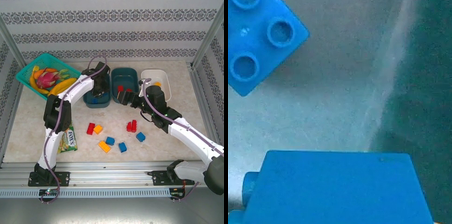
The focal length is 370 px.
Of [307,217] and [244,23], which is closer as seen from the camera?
[307,217]

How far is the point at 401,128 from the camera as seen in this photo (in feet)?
0.506

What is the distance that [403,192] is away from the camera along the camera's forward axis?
0.080 m

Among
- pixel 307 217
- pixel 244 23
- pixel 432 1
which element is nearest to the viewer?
pixel 307 217

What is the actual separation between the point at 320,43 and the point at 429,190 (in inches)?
2.73

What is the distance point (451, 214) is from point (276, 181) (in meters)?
0.065

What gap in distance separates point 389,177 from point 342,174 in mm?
11

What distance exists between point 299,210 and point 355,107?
8.8 centimetres

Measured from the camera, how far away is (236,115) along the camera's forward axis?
0.142 meters

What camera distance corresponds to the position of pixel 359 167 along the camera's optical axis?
88 millimetres

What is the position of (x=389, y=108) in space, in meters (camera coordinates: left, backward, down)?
(-0.021, -0.160, -0.002)

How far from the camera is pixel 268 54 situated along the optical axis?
0.392ft

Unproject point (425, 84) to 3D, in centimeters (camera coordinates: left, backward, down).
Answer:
(-3.4, -14.7, -1.1)

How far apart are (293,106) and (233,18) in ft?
0.153

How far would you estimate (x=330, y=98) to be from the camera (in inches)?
6.00

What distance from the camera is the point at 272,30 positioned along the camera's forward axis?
0.388 feet

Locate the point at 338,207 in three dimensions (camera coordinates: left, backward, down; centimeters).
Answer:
(0.0, -7.4, 1.9)

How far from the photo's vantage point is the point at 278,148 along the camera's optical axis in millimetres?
150

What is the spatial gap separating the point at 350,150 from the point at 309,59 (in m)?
0.044

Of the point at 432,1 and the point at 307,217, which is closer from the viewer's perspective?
the point at 307,217

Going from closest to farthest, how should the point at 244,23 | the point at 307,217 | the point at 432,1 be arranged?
the point at 307,217 < the point at 244,23 < the point at 432,1

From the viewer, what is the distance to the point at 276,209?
73 mm
